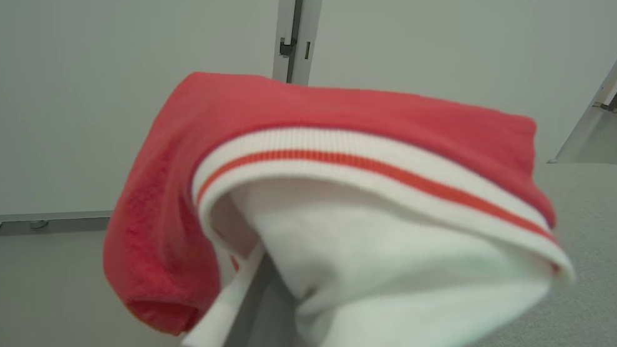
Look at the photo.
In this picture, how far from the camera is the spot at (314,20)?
64.0 cm
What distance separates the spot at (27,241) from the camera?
67.3 cm
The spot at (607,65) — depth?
94.5 cm
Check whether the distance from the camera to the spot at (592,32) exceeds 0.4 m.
yes
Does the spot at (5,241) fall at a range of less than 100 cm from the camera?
yes
